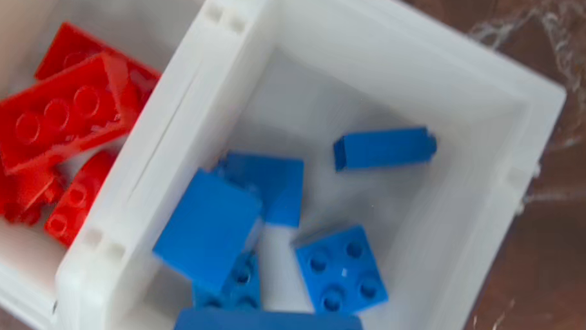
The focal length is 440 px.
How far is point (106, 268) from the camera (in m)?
0.15
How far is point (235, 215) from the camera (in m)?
0.18
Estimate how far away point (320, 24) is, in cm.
18.7
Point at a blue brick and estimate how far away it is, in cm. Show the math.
Location: (340, 274)
Edge pixels: (306, 286), (375, 261)
Span in pixels = sqrt((375 - 306)**2 + (286 - 261)**2) = 73 px
Actual span ~ 3.1 cm
Depth = focal length * actual span / span in pixels = 440 * 3.1 / 73 = 18.7 cm
